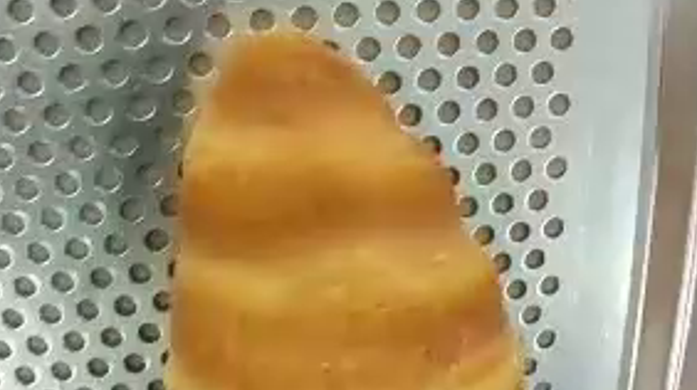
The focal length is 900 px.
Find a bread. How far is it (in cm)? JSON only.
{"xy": [342, 341], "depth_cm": 14.4}
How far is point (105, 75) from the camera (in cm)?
16.6
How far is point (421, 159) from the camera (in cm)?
15.1
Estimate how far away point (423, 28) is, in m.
0.169
